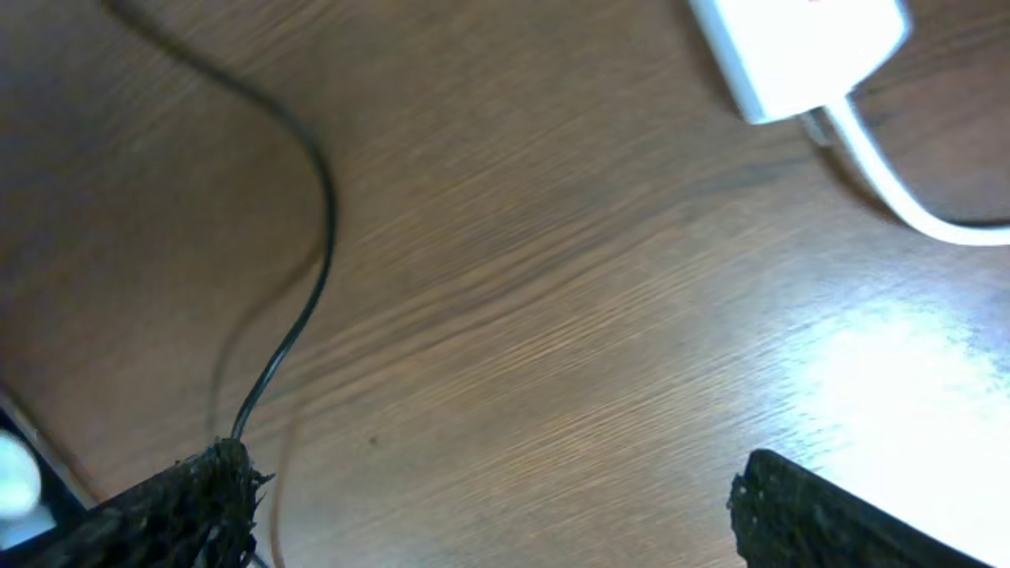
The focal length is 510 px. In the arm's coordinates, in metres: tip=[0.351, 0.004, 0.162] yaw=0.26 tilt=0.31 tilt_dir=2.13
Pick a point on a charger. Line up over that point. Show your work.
Charger: pixel (800, 48)
Spot straight below the gripper: (533, 306)
Offset right in the image ≈ 0.111 m
Offset up in the image ≈ 0.117 m
Image right, in the arm's axes = (cos(yaw), sin(yaw)) = (cos(0.26), sin(0.26)) = (0.966, 0.257)
Image up, in the arm's axes = (-sin(yaw), cos(yaw)) = (-0.257, 0.966)
Move = offset right · image right + offset up · image up = 0.111 · (0.966, 0.257) + 0.117 · (-0.257, 0.966) = (0.077, 0.142) m
Goal = tip + move = (0.351, 0.004) + (0.077, 0.142) = (0.428, 0.146) m
Length of the move = √(0.077² + 0.142²) = 0.162 m
Lined up before the move (within 0.02 m)? 0.162 ≥ 0.02, so no
